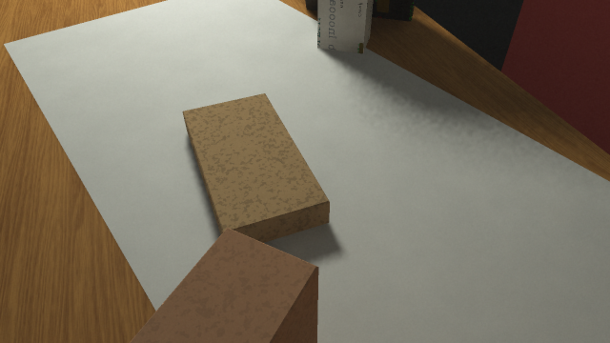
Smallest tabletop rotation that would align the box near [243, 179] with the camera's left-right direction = 69°
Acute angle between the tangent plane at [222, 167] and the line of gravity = 90°
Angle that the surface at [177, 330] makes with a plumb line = 90°
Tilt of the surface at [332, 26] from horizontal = 90°
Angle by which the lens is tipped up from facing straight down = 47°
